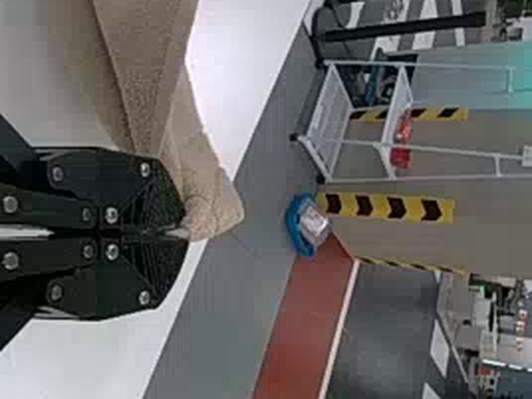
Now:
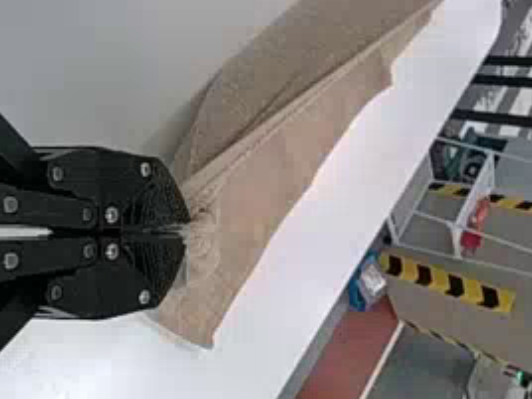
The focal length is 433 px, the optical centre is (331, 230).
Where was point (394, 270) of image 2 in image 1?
[334, 208]
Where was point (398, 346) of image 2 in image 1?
[358, 286]
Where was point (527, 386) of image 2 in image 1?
[491, 297]
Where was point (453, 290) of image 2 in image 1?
[395, 212]
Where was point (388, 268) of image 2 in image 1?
[327, 207]
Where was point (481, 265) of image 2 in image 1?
[416, 180]
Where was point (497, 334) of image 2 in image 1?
[447, 245]
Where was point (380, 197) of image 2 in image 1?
[250, 70]
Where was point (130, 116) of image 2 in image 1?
out of view
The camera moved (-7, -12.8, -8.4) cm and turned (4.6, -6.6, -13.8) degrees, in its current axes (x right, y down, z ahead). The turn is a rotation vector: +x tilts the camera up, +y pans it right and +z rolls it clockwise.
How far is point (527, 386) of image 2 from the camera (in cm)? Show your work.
Same point in image 1: (491, 297)
Lens distortion: small
Corrected for the turn = (491, 297) rotated by (-4.6, 6.6, 13.8) degrees = (527, 382)
Shift in y = 382 - 386 = -4 px, too small to triangulate
Depth: about 872.6 cm
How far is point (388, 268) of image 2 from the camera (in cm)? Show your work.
Same point in image 1: (327, 207)
Lens distortion: small
Corrected for the turn = (327, 207) rotated by (-4.6, 6.6, 13.8) degrees = (378, 247)
Shift in y = 247 - 268 = -21 px
Pixels from centre = 247 - 230 = 17 px
Depth = (focal length * move down - pixels from centre * move ahead) / shift = (433 * (-12.8) - 17 * (-8.4)) / (-21) = (-5542.4 - (-142.8)) / (-21) = -5399.6 / (-21) = 257.1 cm
